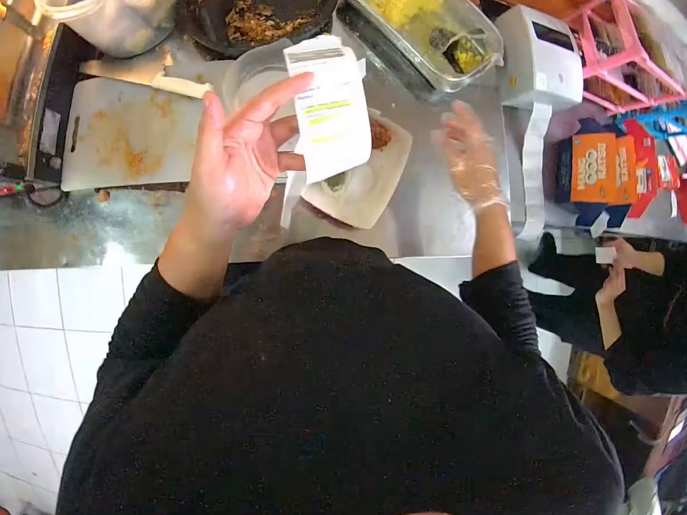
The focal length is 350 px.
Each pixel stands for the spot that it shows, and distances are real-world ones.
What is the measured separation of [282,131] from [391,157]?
29.5 centimetres

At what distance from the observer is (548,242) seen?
1.565m

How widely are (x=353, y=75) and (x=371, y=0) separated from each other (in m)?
0.450

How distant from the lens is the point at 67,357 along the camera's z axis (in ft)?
4.229

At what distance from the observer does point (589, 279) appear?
49.90 inches

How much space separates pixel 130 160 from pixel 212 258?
40.8cm

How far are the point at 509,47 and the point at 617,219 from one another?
1.619 feet

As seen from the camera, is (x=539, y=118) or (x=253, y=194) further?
(x=539, y=118)

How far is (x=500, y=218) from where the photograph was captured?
0.408m

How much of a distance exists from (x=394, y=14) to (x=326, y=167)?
46.1 centimetres

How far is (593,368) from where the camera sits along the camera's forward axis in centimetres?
140.9

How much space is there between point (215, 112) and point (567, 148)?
869 mm

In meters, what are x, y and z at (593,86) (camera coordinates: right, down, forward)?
(0.716, -0.485, 0.703)

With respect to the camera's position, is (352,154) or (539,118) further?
(539,118)

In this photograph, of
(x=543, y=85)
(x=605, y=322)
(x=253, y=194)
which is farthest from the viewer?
(x=605, y=322)

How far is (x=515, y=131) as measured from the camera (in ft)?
2.412

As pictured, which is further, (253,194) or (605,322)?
(605,322)

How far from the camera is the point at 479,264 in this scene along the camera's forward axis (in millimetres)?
430

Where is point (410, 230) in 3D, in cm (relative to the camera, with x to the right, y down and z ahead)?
(15.7, -6.4, 80.3)

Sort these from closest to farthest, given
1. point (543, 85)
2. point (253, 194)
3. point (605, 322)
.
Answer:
point (253, 194) < point (543, 85) < point (605, 322)

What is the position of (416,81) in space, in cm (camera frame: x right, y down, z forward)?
(14.7, -34.7, 61.3)

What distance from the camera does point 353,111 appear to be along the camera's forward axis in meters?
0.258

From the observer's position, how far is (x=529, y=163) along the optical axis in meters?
0.724
